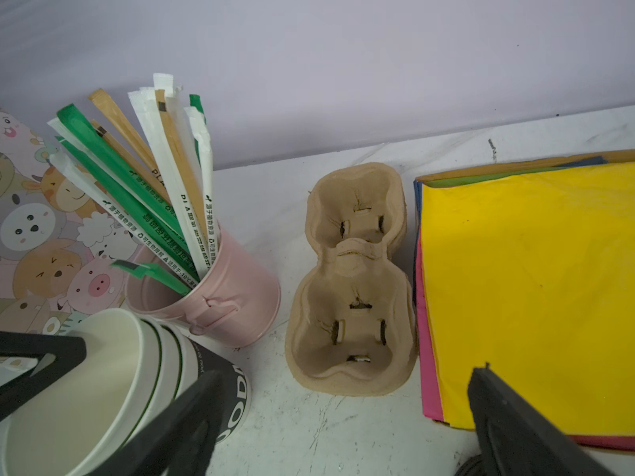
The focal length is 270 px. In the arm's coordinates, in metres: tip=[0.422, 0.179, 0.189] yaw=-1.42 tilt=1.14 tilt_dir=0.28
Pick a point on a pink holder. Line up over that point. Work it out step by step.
Pink holder: pixel (230, 308)
Going straight down, the gripper lands at: (398, 424)
Offset right in the image ~ -0.137 m
Offset up in the image ~ 0.079 m
Image right, in the arm's axes = (cos(yaw), sin(yaw)) = (cos(-1.42), sin(-1.42)) = (0.150, -0.989)
Image up, in the arm's axes = (-sin(yaw), cos(yaw)) = (0.989, 0.150)
Move = offset right * image right + offset up * image up = -0.137 * (0.150, -0.989) + 0.079 * (0.989, 0.150) = (0.058, 0.147) m
Target = tip + move = (0.422, 0.179) + (0.058, 0.147) = (0.480, 0.326) m
Length of the move = sqrt(0.058**2 + 0.147**2) = 0.158 m
Already lined up (within 0.02 m)? 0.158 >= 0.02, so no
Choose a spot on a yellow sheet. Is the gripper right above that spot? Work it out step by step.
Yellow sheet: pixel (576, 286)
Going straight down, the gripper lands at: (398, 424)
Offset right in the image ~ 0.146 m
Offset up in the image ~ 0.075 m
Image right, in the arm's axes = (cos(yaw), sin(yaw)) = (cos(-1.42), sin(-1.42)) = (0.150, -0.989)
Image up, in the arm's axes = (-sin(yaw), cos(yaw)) = (0.989, 0.150)
Move = offset right * image right + offset up * image up = 0.146 * (0.150, -0.989) + 0.075 * (0.989, 0.150) = (0.096, -0.133) m
Target = tip + move = (0.422, 0.179) + (0.096, -0.133) = (0.518, 0.046) m
Length of the move = sqrt(0.096**2 + (-0.133)**2) = 0.164 m
Lined up (within 0.02 m)? 0.164 >= 0.02, so no
